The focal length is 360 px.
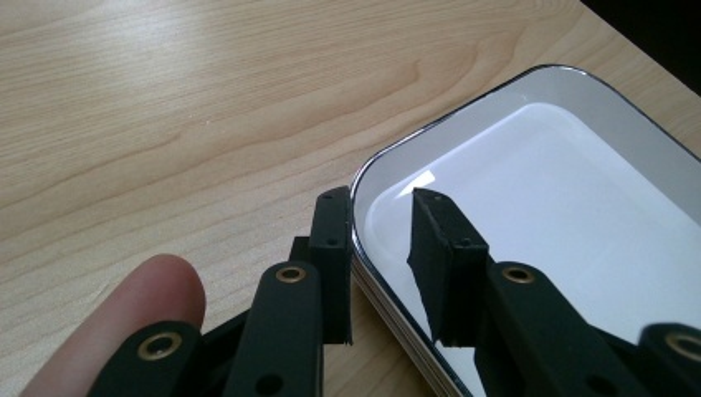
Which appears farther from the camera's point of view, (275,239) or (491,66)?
(491,66)

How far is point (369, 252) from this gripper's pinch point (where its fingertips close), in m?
0.01

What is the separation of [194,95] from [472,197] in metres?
0.13

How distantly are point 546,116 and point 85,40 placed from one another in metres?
0.23

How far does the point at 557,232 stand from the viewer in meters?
0.16

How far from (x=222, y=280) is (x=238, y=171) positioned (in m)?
0.04

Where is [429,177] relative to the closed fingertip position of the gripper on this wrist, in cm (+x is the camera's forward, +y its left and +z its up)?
(3.9, -2.3, 1.5)

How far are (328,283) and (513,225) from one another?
109 mm

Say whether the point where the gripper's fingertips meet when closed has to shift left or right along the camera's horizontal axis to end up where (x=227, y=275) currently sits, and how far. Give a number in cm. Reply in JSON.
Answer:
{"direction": "left", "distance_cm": 5.2}

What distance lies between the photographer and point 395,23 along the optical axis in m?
0.22

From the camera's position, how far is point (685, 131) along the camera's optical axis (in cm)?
23.8

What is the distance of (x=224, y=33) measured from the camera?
0.593 feet

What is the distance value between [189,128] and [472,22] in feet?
0.66

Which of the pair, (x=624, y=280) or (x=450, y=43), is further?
(x=450, y=43)

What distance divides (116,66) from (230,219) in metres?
0.09

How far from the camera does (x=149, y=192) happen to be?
0.427 ft

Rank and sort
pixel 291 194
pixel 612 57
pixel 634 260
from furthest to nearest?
pixel 612 57
pixel 634 260
pixel 291 194

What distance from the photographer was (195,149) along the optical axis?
0.14m

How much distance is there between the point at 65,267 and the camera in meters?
0.11

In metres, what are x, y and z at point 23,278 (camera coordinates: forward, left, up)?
(0.108, 0.099, -0.025)

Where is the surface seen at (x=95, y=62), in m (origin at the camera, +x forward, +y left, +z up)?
(0.154, 0.110, 0.059)

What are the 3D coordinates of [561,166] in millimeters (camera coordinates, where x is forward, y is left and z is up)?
(175, -105, 16)

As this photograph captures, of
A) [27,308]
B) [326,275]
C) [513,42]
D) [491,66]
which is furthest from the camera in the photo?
[513,42]

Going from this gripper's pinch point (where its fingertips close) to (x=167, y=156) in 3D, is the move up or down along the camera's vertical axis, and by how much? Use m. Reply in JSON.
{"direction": "up", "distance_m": 0.023}

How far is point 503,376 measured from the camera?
0.06m

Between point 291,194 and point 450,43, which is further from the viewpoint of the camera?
point 450,43

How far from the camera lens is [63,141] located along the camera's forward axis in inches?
5.22
